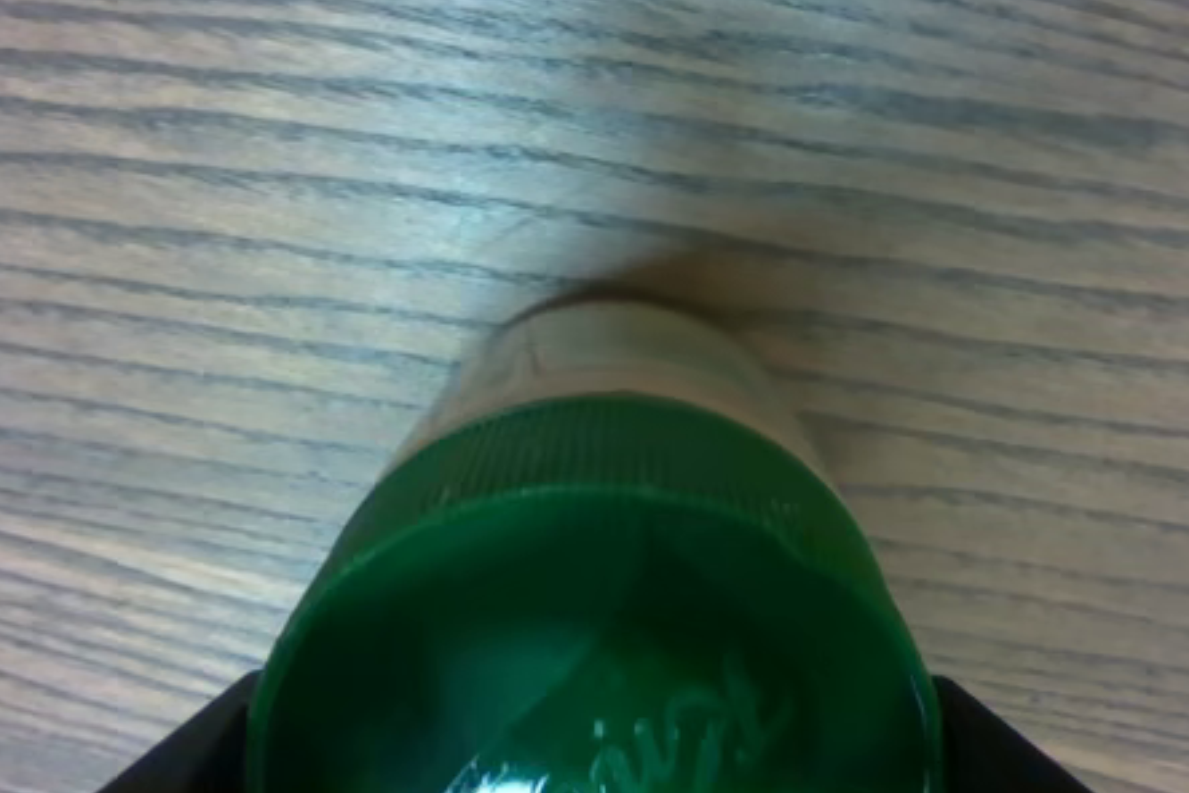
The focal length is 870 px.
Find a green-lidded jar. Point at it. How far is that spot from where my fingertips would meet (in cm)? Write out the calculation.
Where the fingertips would meet: at (622, 722), depth ≈ 9.5 cm
Green-lidded jar: at (598, 692), depth ≈ 7.5 cm
Ahead = object depth - fingertip depth = 7.5 - 9.5 = -2.0 cm
Right of the fingertips ≈ -0.2 cm
Down from the fingertips ≈ -1.0 cm
Total distance = √(ahead² + right² + down²) = √((-2.0)² + (-0.2)² + (-1.0)²) = 2.2 cm
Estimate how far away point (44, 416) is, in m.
0.163
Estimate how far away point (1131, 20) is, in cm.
13.1
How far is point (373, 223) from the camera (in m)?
0.147
